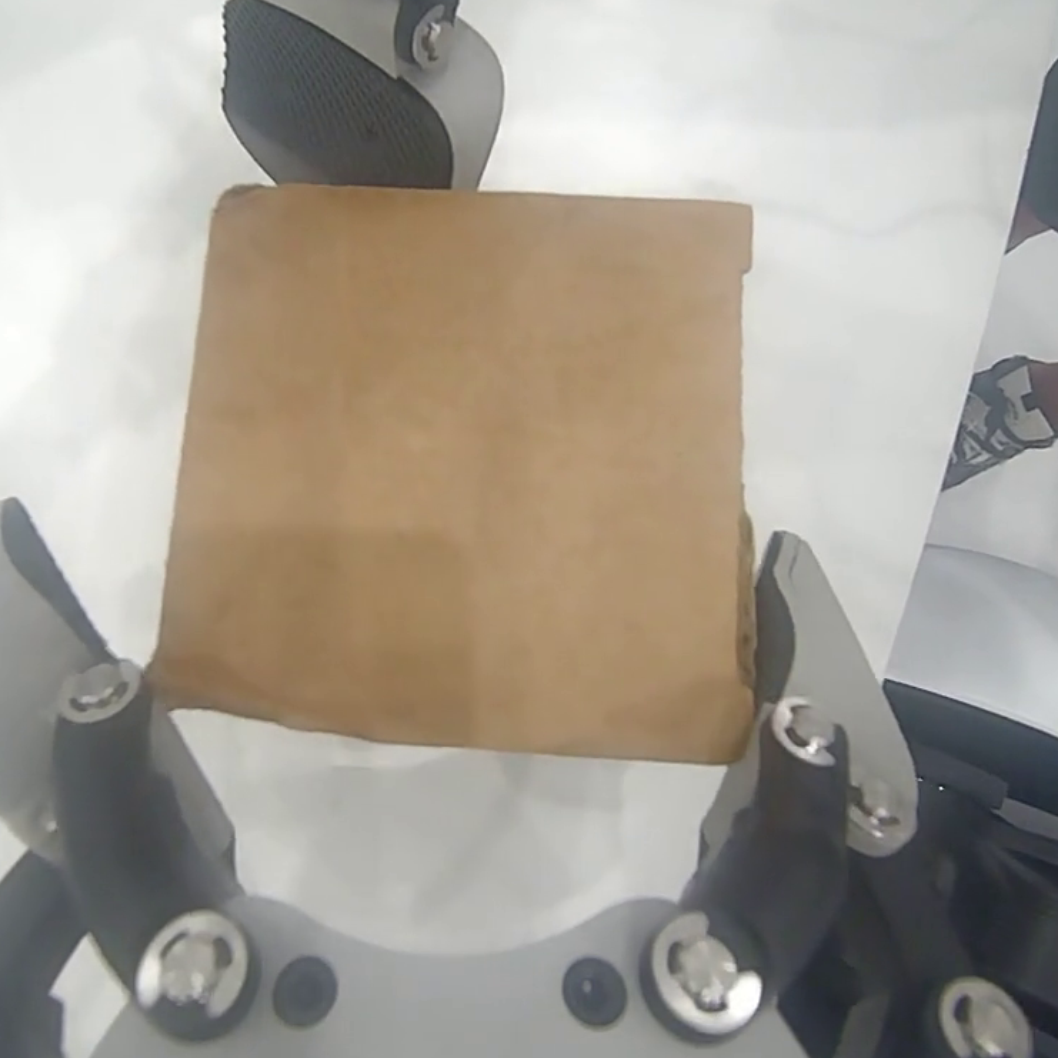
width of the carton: 3.2 inches.
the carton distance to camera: 3.9 inches.
